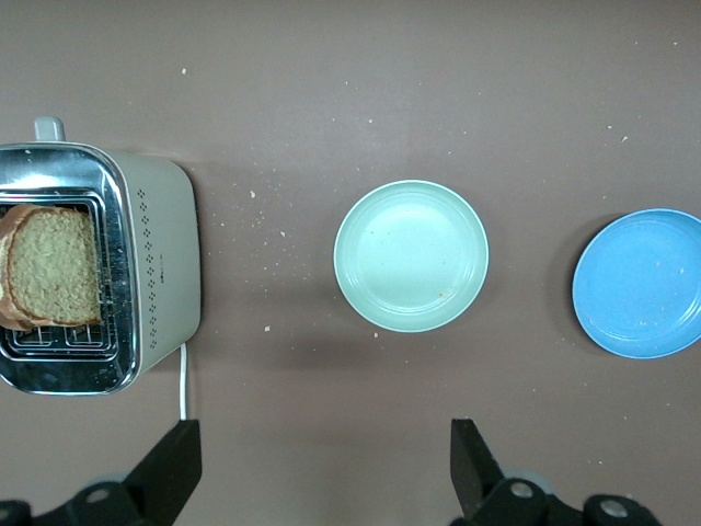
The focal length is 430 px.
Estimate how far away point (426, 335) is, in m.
0.59
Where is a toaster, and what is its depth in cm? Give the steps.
Location: (137, 197)
Edges: (100, 149), (100, 393)
Span in pixels = 393 - 149 = 244 px
Actual span ≈ 23.8 cm
Distance from the camera = focal length * actual span / span in pixels = 430 * 23.8 / 244 = 41.9 cm
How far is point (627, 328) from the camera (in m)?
0.57
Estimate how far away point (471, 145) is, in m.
0.54
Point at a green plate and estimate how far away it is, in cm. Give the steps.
Location: (412, 249)
Edges: (334, 255), (487, 255)
Span in pixels = 487 - 334 = 153 px
Actual span ≈ 19.7 cm
Distance from the camera = focal length * actual span / span in pixels = 430 * 19.7 / 153 = 55.4 cm
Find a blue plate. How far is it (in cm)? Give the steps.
Location: (636, 287)
Edges: (636, 213), (636, 357)
Span in pixels = 357 - 213 = 144 px
Actual span ≈ 19.2 cm
Distance from the camera = focal length * actual span / span in pixels = 430 * 19.2 / 144 = 57.3 cm
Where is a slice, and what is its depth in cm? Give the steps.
Location: (49, 287)
Edges: (49, 207), (49, 324)
Span in pixels = 324 - 207 = 117 px
Actual span ≈ 10.4 cm
Distance from the camera = focal length * actual span / span in pixels = 430 * 10.4 / 117 = 38.2 cm
